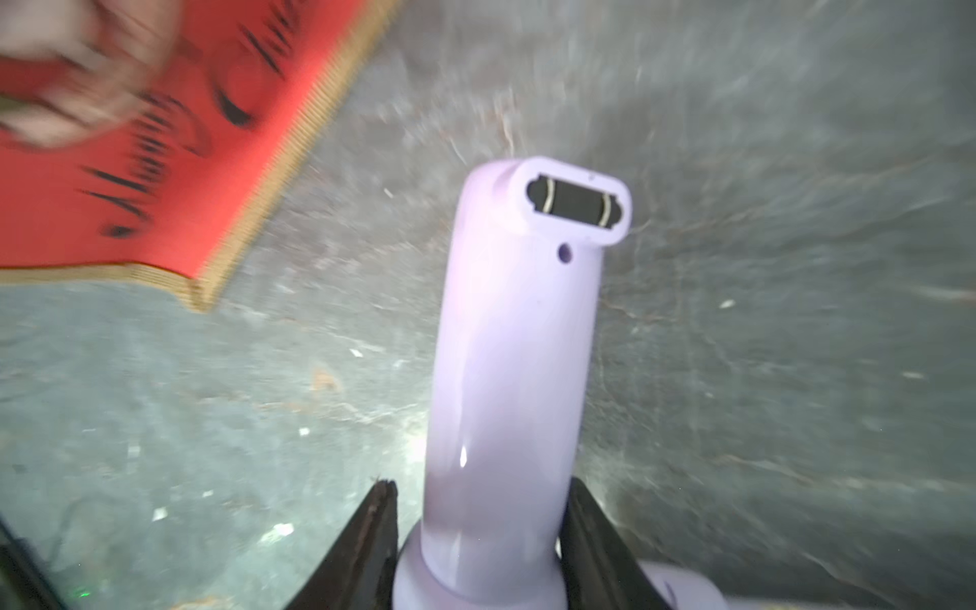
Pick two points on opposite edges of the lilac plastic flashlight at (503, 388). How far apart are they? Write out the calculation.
Real size ~ 3.3 cm
Opposite edges: (433, 377), (583, 402)
Apparent size = sqrt((583 - 433)**2 + (402 - 377)**2) = 152 px
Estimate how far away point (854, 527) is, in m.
0.099
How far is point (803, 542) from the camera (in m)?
0.104
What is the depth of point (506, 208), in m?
0.065
